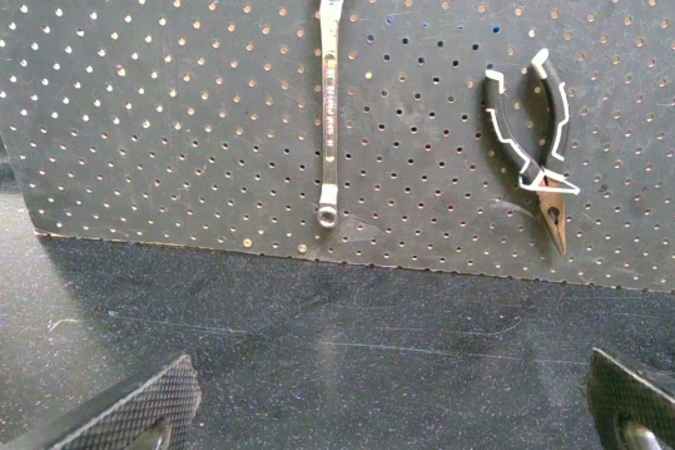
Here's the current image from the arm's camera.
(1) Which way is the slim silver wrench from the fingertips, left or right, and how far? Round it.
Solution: 0.06 m to the left
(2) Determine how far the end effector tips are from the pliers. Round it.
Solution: 0.27 m
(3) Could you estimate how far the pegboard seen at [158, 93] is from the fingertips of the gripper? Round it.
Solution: 0.32 m
